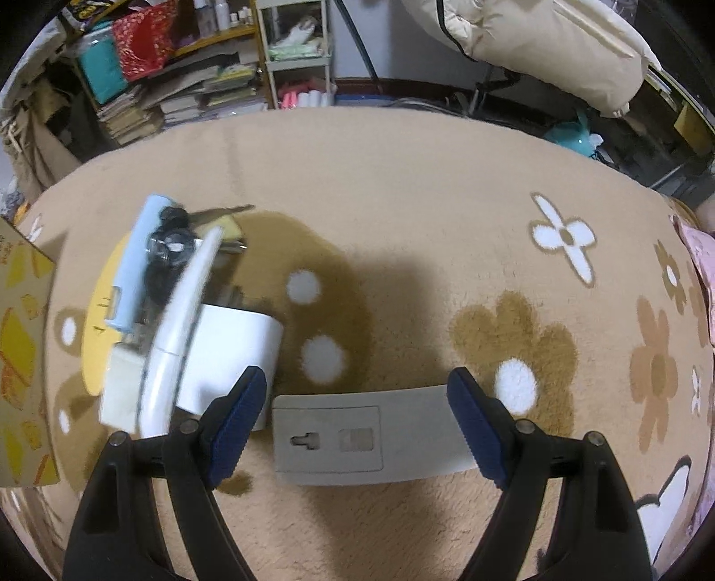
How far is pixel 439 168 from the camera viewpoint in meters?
0.214

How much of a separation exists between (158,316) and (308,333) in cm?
9.3

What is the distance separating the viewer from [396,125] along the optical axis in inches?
9.52

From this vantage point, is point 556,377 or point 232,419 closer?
point 232,419

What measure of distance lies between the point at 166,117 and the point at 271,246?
1.007m

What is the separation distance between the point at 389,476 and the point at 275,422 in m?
0.063

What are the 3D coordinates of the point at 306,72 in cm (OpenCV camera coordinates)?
(-18.2, -81.7, 74.6)

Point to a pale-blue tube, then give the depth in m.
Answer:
(134,264), 0.148 m

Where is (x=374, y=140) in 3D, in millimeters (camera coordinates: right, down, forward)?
(17, -145, 227)

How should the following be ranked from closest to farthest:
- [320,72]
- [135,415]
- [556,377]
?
[135,415]
[556,377]
[320,72]

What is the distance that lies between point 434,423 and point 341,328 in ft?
0.240

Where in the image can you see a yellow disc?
(96, 340)

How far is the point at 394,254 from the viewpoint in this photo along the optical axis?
0.176 meters

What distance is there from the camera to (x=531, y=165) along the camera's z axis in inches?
9.16

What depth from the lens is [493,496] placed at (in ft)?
0.391

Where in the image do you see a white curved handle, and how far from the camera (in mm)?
[179,331], 124 mm

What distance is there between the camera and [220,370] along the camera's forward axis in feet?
0.410

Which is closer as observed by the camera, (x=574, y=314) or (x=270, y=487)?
(x=270, y=487)

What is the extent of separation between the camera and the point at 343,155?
0.215 m

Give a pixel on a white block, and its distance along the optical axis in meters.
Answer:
[233,349], 0.129 meters

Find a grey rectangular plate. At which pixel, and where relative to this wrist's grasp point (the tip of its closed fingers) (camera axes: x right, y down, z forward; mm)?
(371, 438), offset (6, 32, -8)

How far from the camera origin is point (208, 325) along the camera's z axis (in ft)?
0.436
